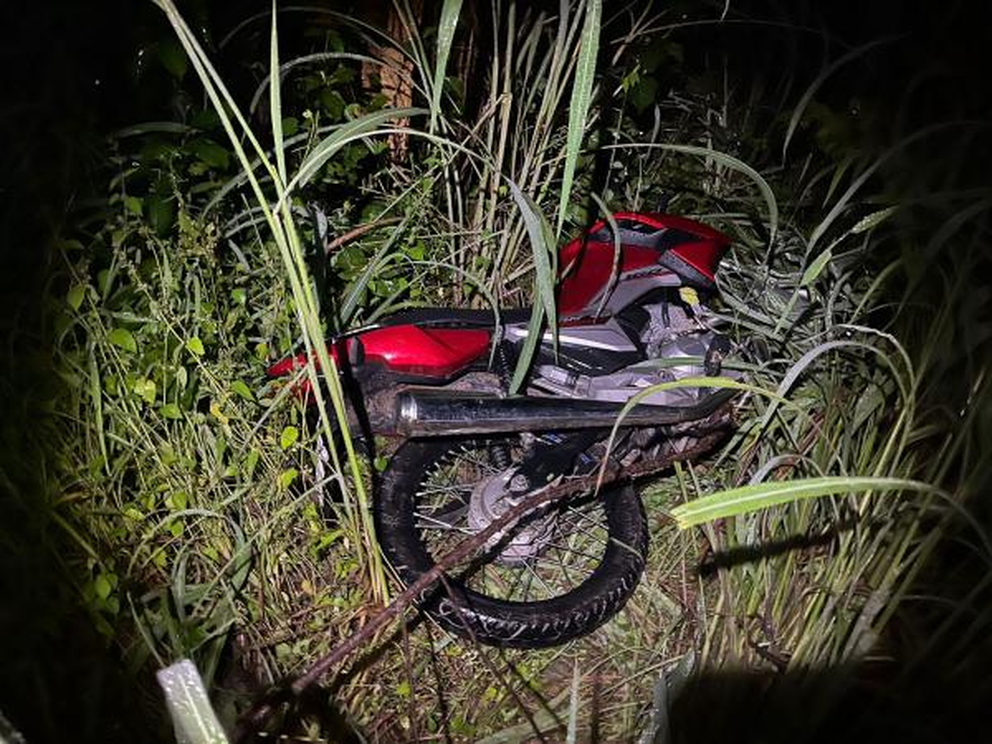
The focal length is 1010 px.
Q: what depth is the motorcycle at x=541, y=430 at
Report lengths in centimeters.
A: 239.0
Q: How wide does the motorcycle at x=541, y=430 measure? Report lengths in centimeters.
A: 83.7
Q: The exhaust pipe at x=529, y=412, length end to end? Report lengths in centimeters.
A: 77.1
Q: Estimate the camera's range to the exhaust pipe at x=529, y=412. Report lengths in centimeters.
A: 234.6
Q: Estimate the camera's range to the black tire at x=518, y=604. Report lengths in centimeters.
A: 238.7
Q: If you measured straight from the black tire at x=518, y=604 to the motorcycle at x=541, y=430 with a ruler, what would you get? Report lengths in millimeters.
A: 415
